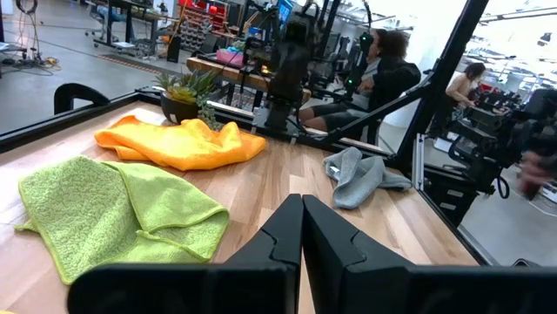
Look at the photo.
end effector to the lime green towel near column 117, row 213 axial - 0.177 m
the orange towel near column 186, row 146 along-axis offset from fingertips - 0.381 m
Cam view up-or-down from the tool axis for the lime green towel near column 117, row 213 - down
